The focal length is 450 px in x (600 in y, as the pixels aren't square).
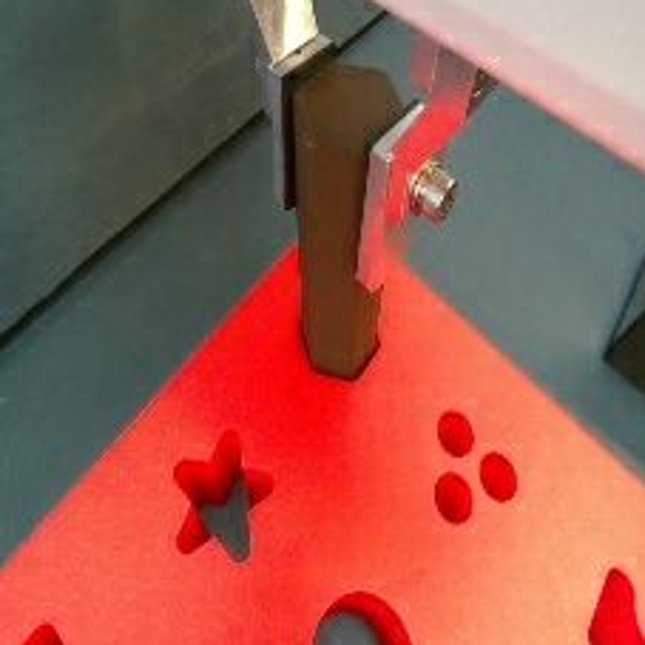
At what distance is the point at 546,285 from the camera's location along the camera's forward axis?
28.3 cm

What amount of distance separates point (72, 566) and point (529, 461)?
0.569 feet

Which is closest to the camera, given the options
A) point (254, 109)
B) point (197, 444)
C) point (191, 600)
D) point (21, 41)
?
point (191, 600)

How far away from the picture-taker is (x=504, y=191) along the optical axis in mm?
314

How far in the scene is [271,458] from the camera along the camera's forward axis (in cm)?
17.2

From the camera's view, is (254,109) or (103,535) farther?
(254,109)

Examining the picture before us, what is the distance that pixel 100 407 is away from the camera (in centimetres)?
22.5

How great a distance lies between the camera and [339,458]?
0.175 m

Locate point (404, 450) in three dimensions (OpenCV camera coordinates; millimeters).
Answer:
(33, 38, 179)

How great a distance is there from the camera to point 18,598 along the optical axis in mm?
146

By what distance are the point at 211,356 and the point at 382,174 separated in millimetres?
106

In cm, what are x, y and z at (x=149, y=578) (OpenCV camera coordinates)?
(-6.0, 6.6, 15.2)

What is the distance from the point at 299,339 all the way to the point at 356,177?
0.275 feet

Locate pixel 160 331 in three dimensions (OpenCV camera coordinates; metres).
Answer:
(-0.091, 0.003, 0.246)

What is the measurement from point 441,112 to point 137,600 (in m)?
0.147

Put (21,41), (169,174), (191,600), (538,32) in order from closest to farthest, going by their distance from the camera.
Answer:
(538,32), (191,600), (21,41), (169,174)

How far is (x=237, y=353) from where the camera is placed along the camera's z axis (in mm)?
190

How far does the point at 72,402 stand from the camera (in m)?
0.226

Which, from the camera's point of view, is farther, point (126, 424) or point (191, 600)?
point (126, 424)

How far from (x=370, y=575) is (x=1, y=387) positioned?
20.0 cm

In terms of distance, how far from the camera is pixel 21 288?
9.16 inches

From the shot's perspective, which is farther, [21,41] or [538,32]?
[21,41]

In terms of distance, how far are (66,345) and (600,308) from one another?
316 mm
